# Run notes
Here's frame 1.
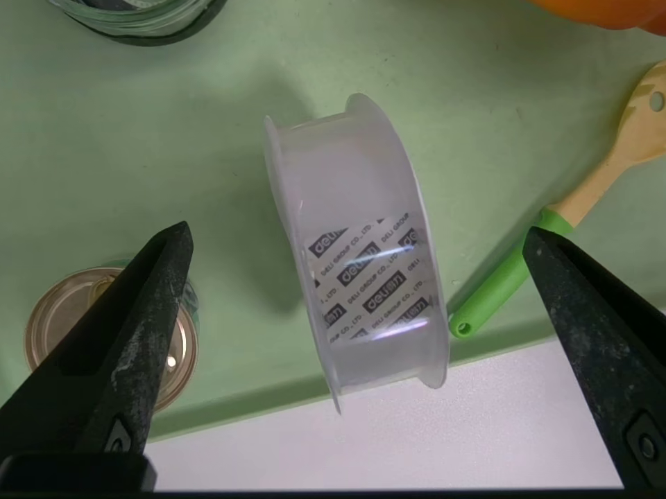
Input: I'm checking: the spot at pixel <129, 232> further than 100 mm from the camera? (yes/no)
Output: Yes
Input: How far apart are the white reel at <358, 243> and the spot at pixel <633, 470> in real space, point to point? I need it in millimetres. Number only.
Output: 73
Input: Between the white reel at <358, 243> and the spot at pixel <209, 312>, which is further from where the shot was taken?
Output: spot at pixel <209, 312>
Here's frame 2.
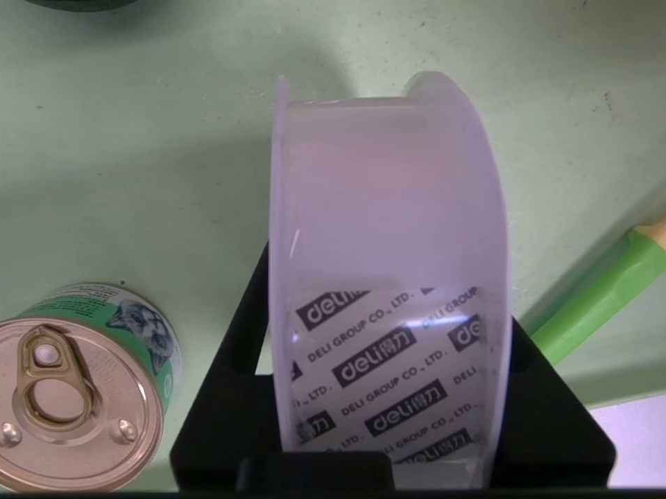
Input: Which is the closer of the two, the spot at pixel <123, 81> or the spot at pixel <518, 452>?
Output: spot at pixel <518, 452>
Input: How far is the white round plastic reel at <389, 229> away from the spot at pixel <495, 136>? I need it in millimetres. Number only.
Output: 106
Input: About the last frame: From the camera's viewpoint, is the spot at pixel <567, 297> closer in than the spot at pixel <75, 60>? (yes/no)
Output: No
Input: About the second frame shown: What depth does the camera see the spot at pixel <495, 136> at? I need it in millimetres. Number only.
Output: 156
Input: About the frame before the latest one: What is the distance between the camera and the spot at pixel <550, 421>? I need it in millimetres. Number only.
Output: 255
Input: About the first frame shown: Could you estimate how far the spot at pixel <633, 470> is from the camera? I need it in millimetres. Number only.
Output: 81
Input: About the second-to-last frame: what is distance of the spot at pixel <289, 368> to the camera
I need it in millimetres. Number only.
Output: 224
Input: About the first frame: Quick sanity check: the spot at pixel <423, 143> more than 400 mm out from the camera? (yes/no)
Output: No
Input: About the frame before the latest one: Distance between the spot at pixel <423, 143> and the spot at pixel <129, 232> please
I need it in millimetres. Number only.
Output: 142
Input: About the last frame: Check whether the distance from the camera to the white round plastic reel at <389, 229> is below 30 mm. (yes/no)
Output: No
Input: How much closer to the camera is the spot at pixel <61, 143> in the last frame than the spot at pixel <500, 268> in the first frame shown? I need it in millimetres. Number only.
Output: 75
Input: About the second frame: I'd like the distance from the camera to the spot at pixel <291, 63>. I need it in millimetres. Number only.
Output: 145
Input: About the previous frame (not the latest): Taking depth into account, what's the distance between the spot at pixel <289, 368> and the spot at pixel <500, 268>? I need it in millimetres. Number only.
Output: 116
